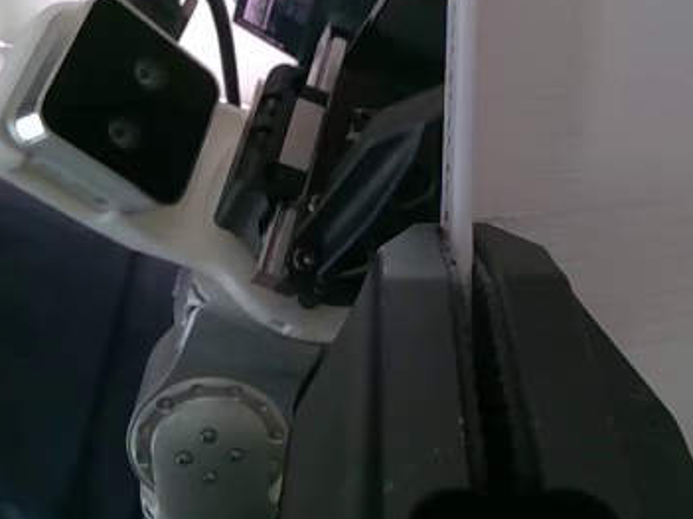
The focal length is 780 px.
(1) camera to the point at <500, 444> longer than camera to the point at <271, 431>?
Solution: Nope
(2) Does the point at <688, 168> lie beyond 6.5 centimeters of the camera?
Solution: Yep
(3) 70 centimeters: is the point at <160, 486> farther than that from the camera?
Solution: Nope
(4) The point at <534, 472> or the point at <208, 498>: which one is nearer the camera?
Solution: The point at <534, 472>
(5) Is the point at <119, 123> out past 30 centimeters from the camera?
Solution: Nope
